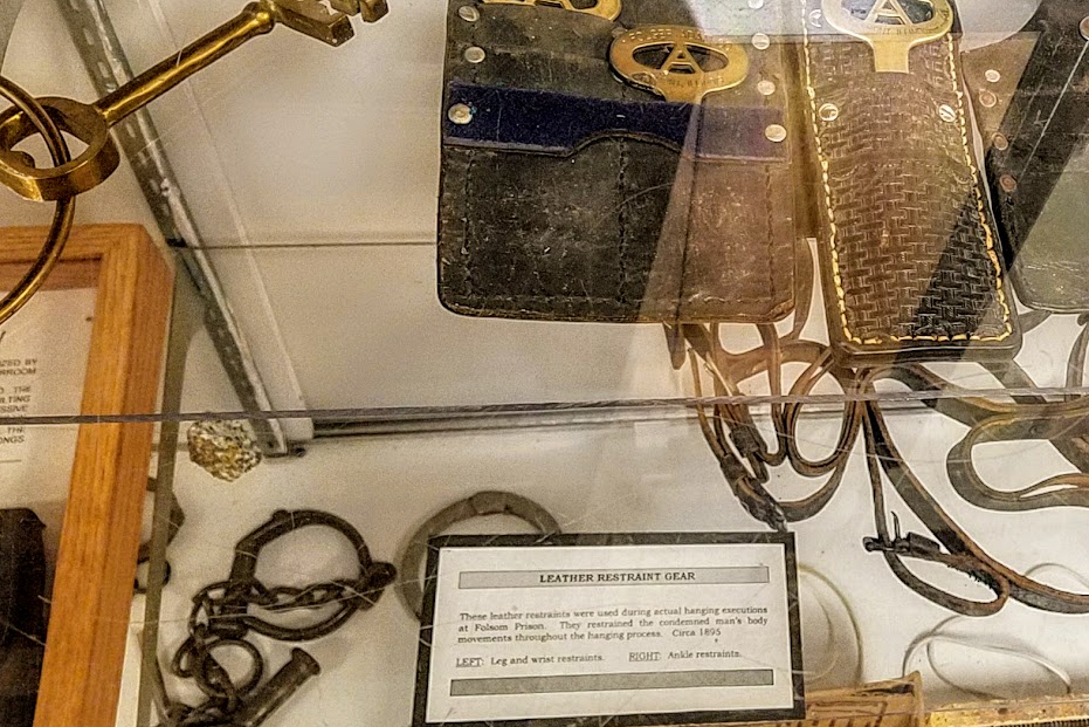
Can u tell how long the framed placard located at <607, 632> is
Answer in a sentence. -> It measures roughly 5.5in.
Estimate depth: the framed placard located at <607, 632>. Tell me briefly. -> Somewhere near 26.9in.
